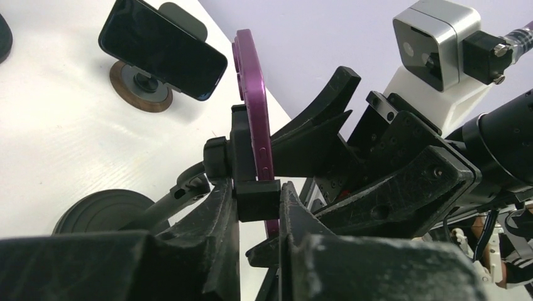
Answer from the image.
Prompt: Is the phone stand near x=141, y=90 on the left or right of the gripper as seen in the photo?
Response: Looks like left.

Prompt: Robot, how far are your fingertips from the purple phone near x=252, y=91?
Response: 0.055 m from the fingertips.

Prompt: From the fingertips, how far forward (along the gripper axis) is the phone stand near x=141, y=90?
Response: Looks like 0.234 m.

